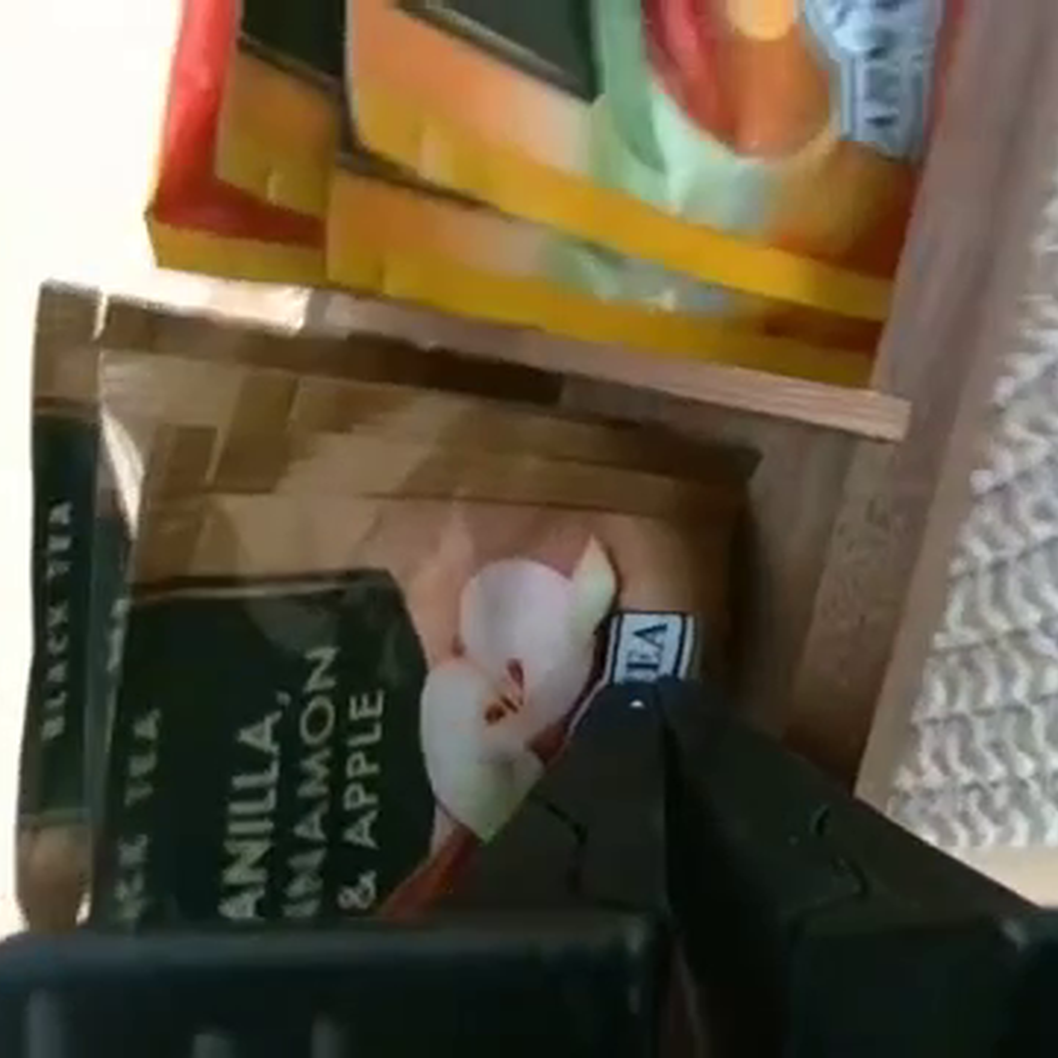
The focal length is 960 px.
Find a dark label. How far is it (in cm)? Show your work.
Location: (268, 824)
Edges: (109, 754), (418, 742)
Size in pixels = sqrt((418 - 109)^2 + (754 - 742)^2) = 309 px
True size ≈ 2.7 cm
Distance from the camera = focal length * true size / size in pixels = 960 * 2.7 / 309 = 8.4 cm
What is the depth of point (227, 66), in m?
0.08
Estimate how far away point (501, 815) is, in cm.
9.8
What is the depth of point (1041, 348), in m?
0.12
